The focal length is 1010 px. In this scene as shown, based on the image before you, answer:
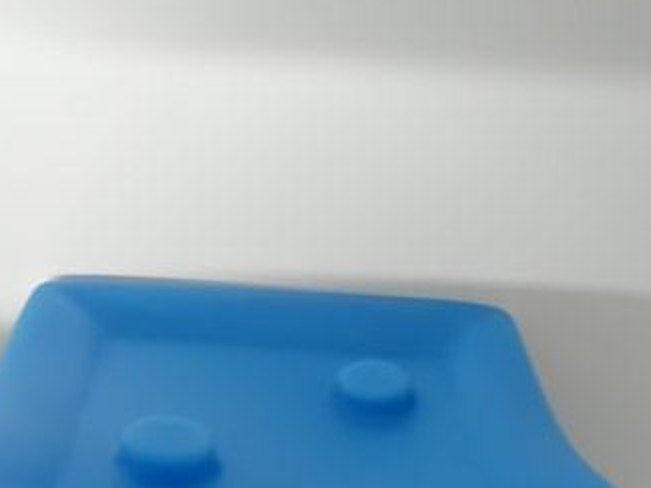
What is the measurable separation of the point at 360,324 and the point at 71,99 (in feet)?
0.128

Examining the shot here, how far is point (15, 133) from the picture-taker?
10.8cm

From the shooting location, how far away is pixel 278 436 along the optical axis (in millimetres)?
88

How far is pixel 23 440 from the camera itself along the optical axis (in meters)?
0.083

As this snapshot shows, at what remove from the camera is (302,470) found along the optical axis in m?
0.083

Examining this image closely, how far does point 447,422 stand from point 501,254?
0.027m

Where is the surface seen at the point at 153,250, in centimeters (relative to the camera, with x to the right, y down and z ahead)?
(-1.9, 0.1, 11.2)

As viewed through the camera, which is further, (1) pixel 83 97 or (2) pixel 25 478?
(1) pixel 83 97

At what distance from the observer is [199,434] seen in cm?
8.3

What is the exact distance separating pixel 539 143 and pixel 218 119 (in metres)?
0.035

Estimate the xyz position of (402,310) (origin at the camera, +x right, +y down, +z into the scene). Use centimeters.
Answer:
(0.8, 0.7, 10.8)

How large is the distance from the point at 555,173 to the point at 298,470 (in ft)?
0.156

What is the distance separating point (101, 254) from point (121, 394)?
24 millimetres

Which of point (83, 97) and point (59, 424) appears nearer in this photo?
point (59, 424)

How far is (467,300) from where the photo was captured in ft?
0.378

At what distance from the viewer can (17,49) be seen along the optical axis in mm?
106

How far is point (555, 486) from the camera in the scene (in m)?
0.083

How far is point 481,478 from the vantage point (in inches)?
3.33

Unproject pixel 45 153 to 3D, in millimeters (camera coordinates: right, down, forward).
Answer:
(-30, -10, 109)

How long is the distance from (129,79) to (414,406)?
45mm
